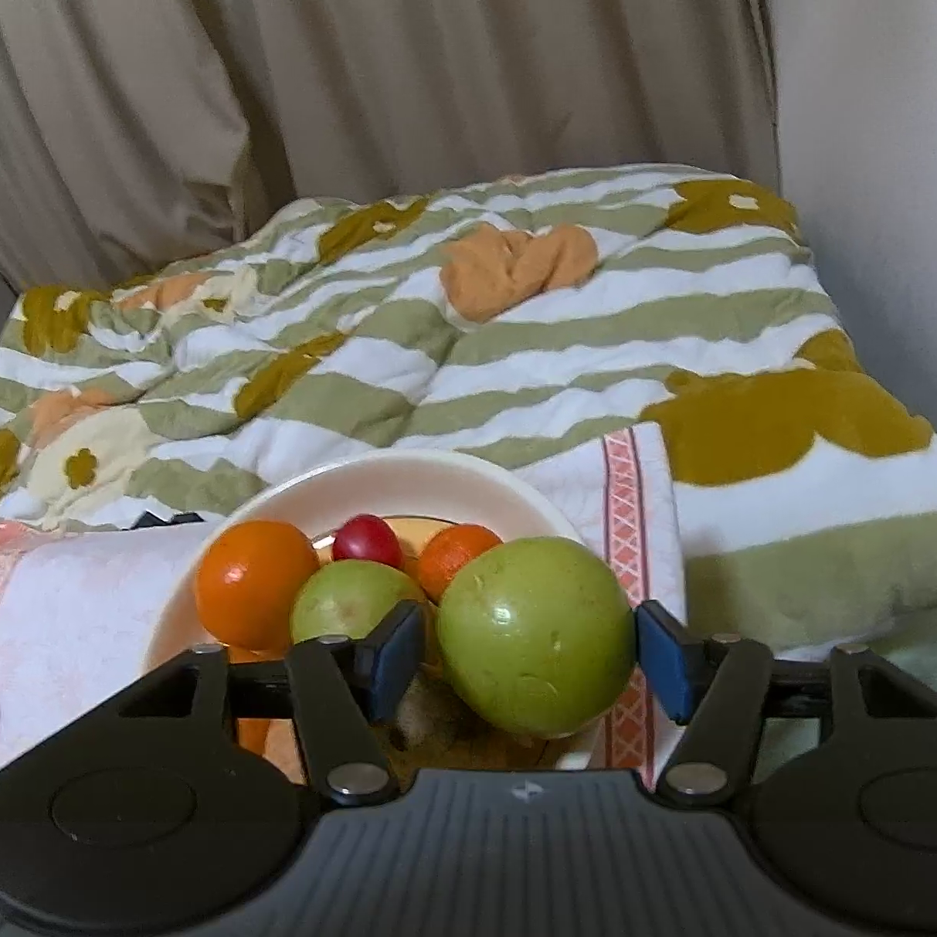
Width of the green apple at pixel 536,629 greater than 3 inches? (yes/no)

no

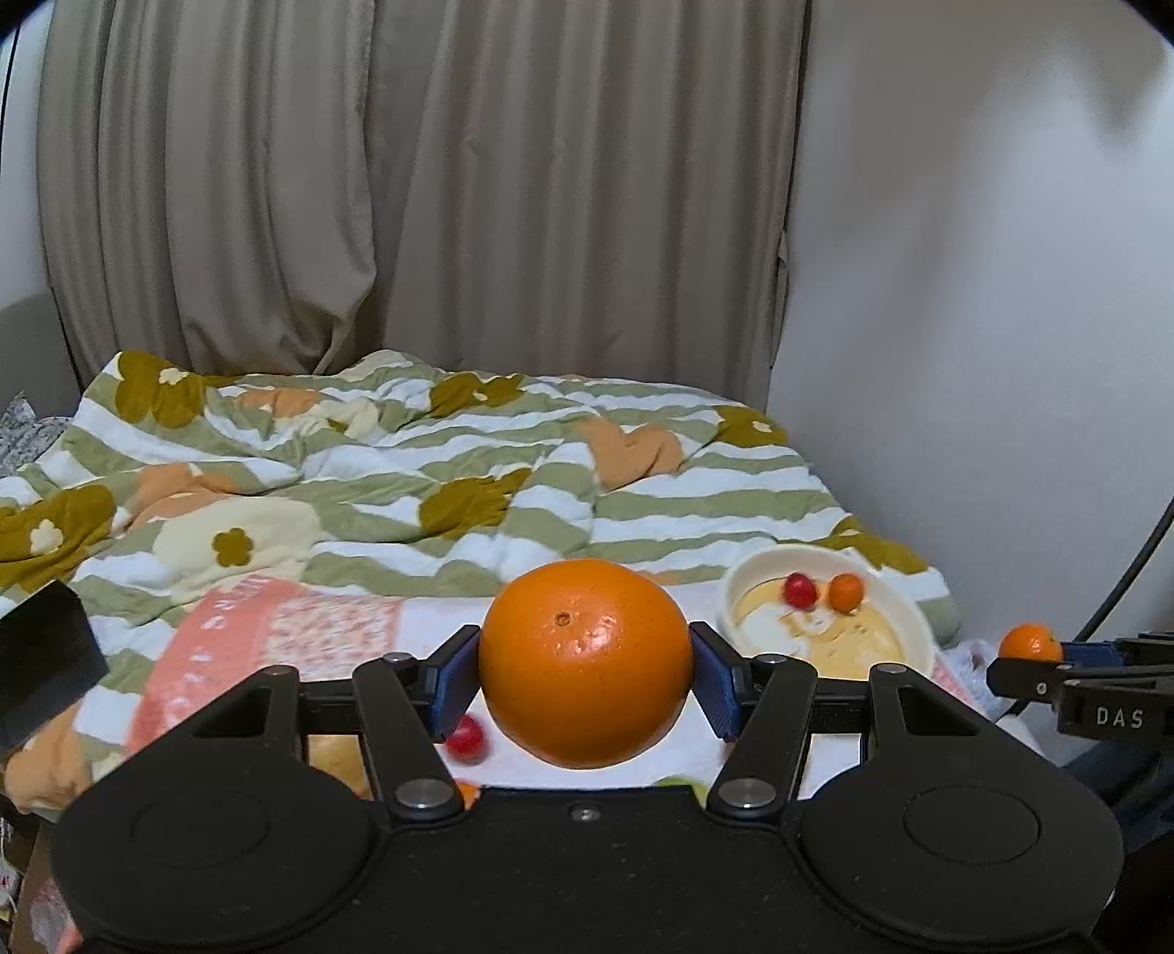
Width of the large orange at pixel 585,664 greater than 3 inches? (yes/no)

no

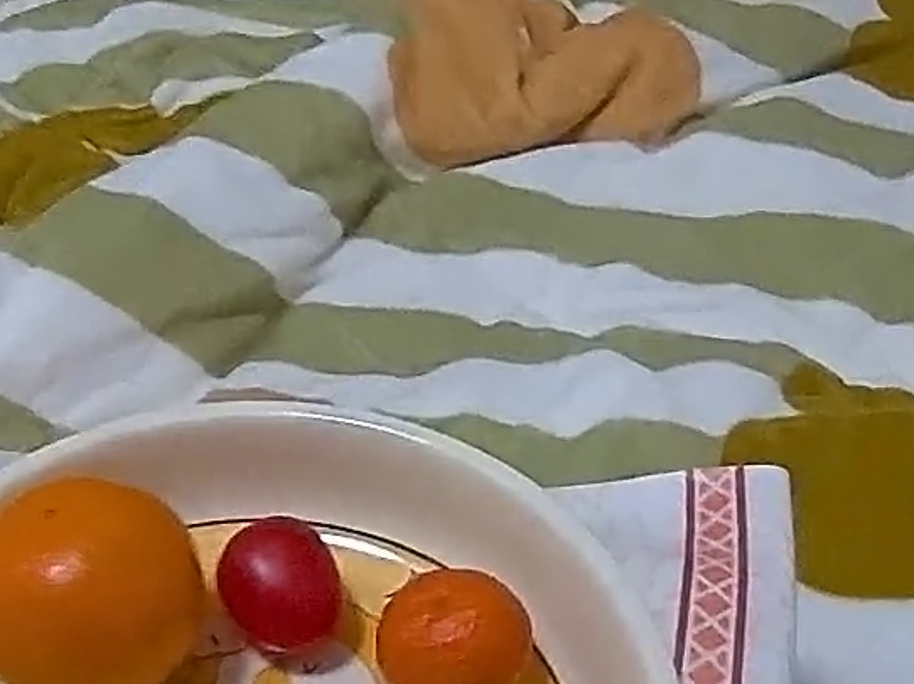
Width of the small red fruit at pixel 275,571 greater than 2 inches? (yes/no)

no

